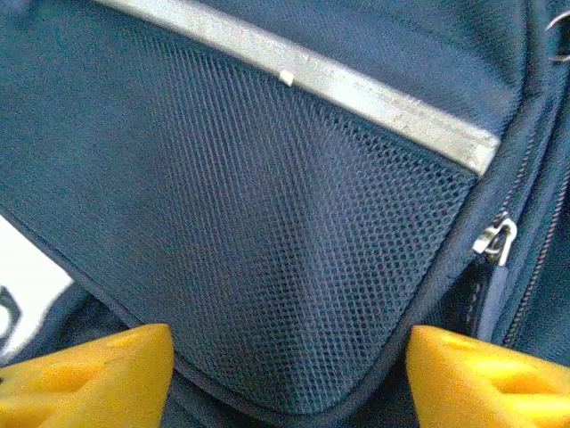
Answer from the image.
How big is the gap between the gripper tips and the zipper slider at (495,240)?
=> 6.5 cm
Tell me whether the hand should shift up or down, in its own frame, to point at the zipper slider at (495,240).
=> up
